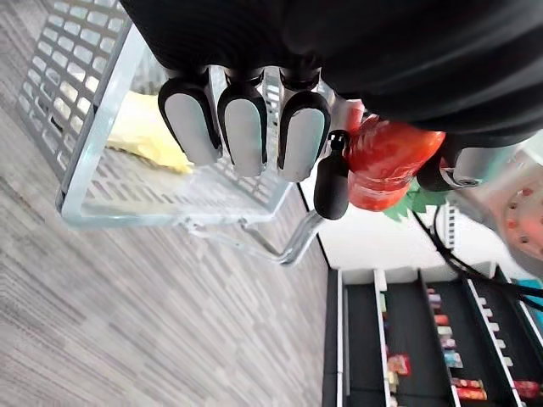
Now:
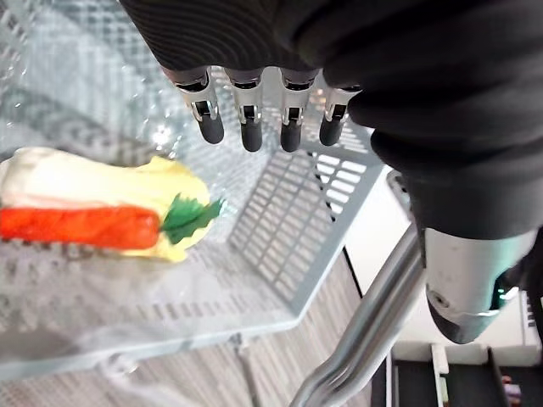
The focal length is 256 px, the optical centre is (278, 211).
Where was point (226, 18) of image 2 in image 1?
on the gripper
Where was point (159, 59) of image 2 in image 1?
on the gripper
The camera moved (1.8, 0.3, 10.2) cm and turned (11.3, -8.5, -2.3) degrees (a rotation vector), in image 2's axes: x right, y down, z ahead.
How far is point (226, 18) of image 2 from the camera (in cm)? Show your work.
Match in image 1: it moves with the camera, so can't triangulate
Estimated depth ≈ 6.3 cm
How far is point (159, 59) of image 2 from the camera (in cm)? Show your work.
Match in image 1: it moves with the camera, so can't triangulate
Estimated depth ≈ 8.3 cm
